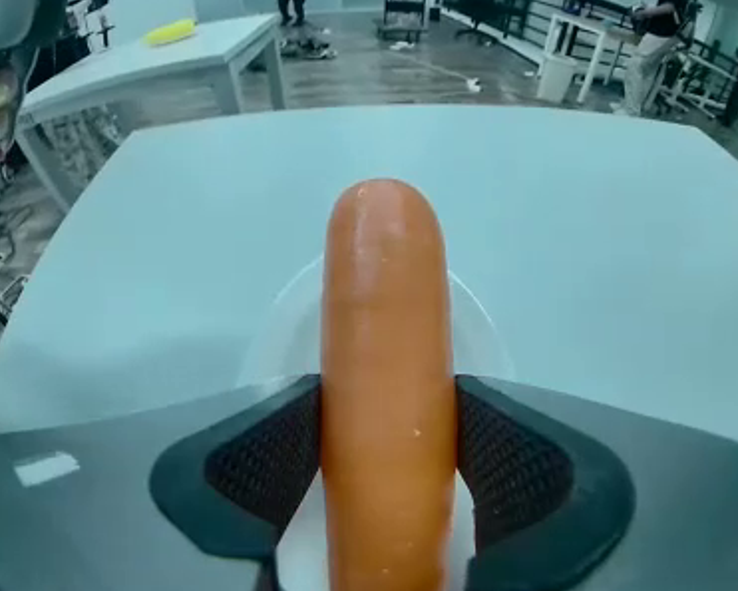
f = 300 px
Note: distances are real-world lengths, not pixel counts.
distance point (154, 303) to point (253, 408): 156 millimetres
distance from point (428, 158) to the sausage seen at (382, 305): 217 millimetres
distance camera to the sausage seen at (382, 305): 92 millimetres
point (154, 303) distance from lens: 185 millimetres
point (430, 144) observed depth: 269 millimetres
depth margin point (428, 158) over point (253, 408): 177 millimetres
